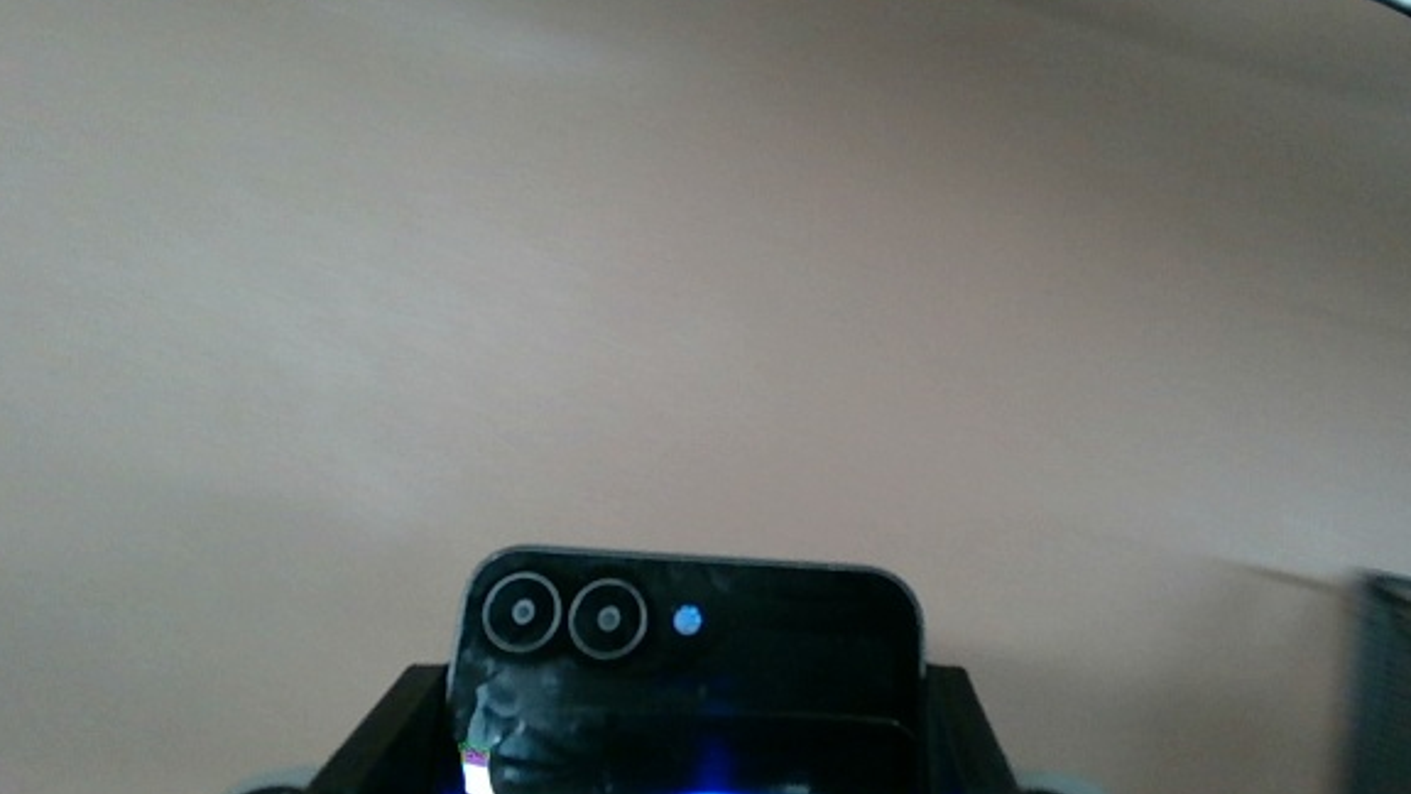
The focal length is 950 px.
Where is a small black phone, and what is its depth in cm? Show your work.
Pixel: (687, 733)
Opposite edges: (456, 744), (922, 750)
Span in pixels = √((922 - 456)² + (750 - 744)²) = 466 px
Actual span ≈ 6.6 cm
Depth = focal length · actual span / span in pixels = 950 · 6.6 / 466 = 13.5 cm
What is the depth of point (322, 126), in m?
0.337
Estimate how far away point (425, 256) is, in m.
0.335
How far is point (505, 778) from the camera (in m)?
0.134
